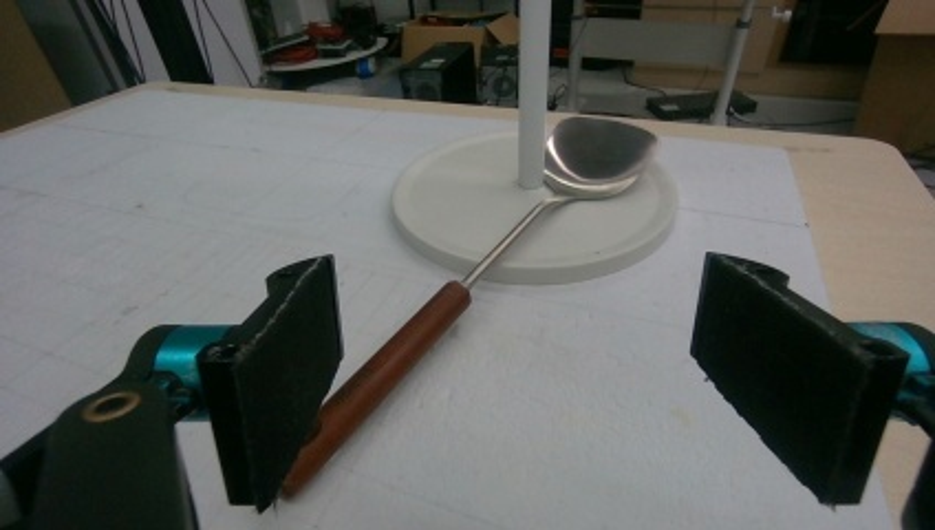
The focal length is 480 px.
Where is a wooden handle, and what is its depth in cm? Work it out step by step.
Location: (358, 396)
Edges: (357, 374), (383, 398)
Span in the image = sqrt((383 - 357)**2 + (398 - 374)**2) = 35 px
Actual span ~ 1.6 cm
Depth = focal length * actual span / span in the image = 480 * 1.6 / 35 = 21.9 cm
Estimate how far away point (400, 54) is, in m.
3.27
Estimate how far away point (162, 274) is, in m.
0.31
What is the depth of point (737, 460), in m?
0.19
